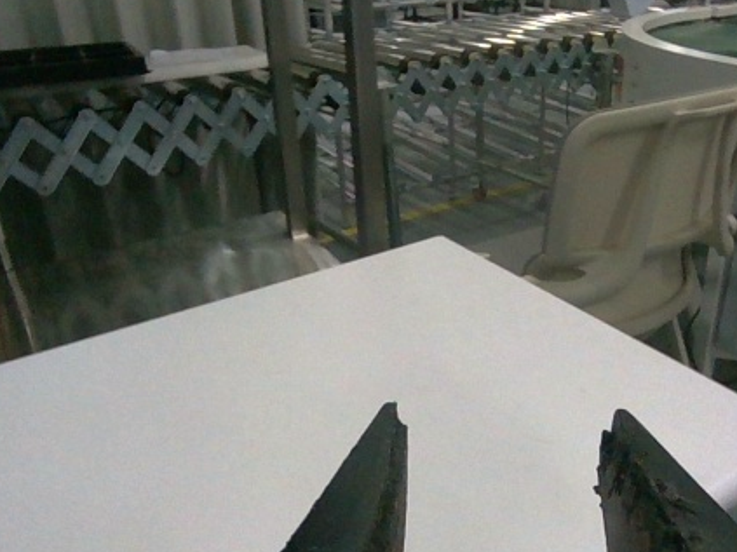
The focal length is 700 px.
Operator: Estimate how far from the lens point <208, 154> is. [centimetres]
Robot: Roughly 159.1 cm.
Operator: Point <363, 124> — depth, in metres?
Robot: Roughly 1.112 m.
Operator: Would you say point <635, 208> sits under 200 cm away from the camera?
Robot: Yes.
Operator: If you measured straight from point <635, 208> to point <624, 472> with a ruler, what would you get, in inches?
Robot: Roughly 41.4 in.
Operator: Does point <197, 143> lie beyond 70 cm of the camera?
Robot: Yes.
